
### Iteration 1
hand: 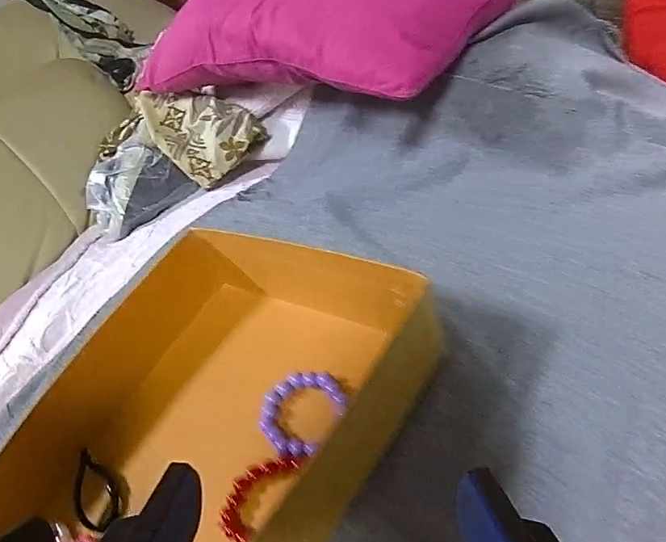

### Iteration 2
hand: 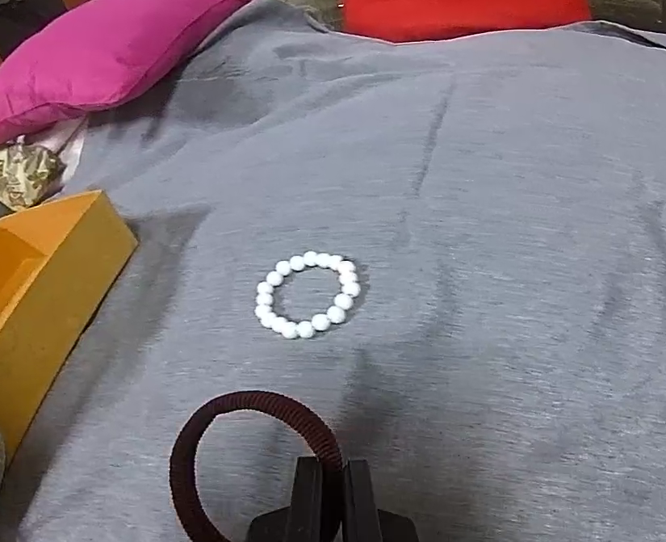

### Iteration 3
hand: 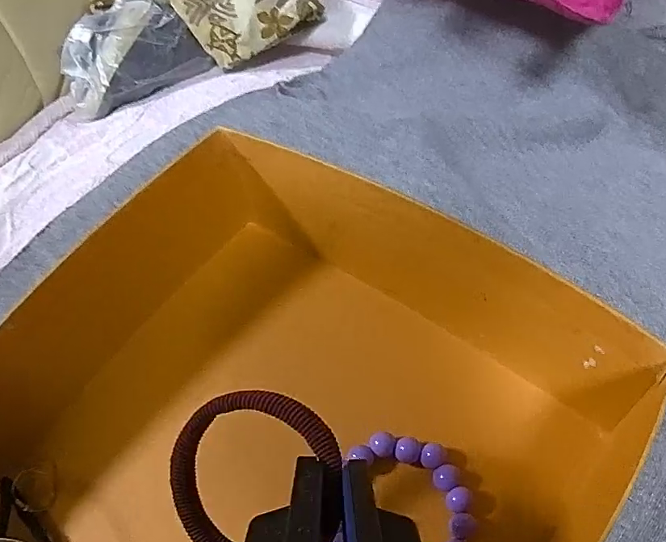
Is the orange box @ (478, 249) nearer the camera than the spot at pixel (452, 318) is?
yes
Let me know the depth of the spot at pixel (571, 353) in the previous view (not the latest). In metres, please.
0.22 m
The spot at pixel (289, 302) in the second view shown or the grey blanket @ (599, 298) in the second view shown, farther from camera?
the spot at pixel (289, 302) in the second view shown
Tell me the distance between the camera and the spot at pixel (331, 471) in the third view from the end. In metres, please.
0.21 m
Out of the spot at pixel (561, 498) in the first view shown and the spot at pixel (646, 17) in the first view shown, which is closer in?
the spot at pixel (561, 498) in the first view shown
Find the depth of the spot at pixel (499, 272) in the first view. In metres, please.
0.32 m
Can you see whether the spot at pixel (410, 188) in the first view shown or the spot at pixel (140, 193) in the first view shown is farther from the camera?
the spot at pixel (140, 193) in the first view shown
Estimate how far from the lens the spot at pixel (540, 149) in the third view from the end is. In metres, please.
0.42 m
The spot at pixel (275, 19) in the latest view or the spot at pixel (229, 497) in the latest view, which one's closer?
the spot at pixel (229, 497) in the latest view
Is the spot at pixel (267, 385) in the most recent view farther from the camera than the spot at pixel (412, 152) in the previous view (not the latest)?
no
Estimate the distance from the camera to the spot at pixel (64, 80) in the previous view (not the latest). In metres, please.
0.51 m
